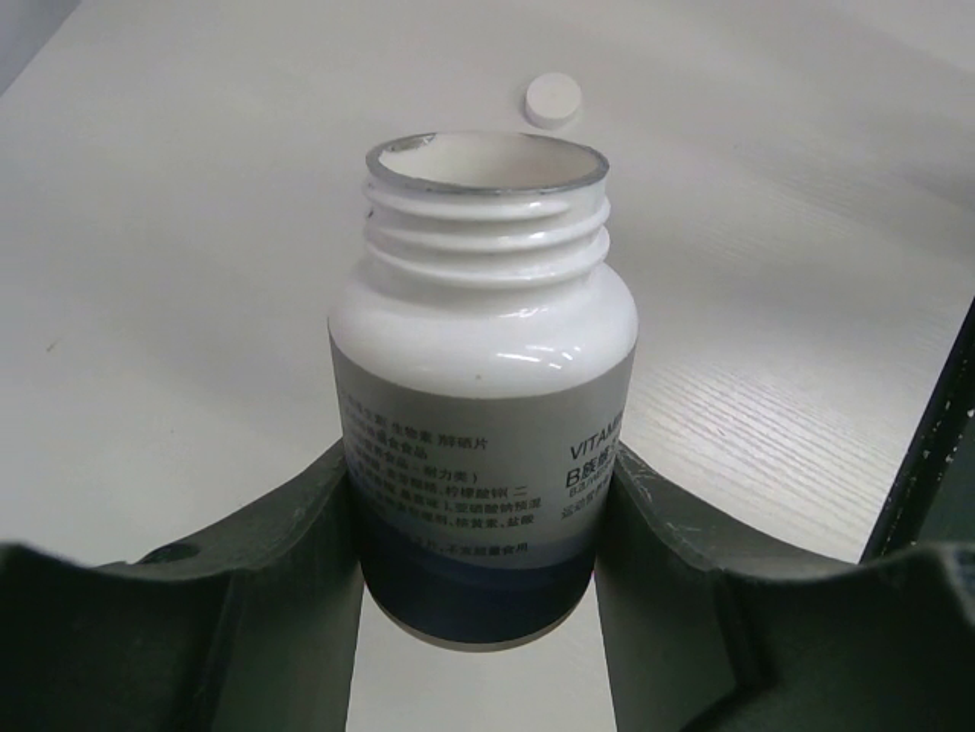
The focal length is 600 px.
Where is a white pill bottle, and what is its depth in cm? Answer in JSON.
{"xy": [482, 321], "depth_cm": 8.1}
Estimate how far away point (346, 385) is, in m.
0.093
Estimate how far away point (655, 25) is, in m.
0.436
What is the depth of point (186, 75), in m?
0.457
